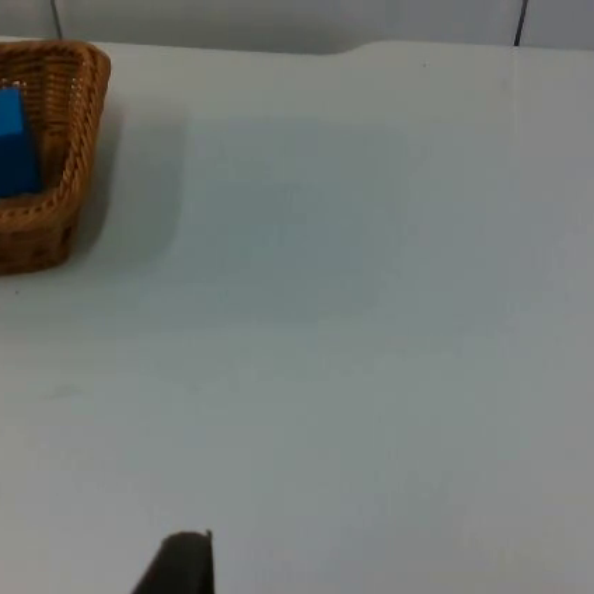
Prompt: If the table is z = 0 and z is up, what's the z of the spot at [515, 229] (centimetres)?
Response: Its height is 0.0 centimetres.

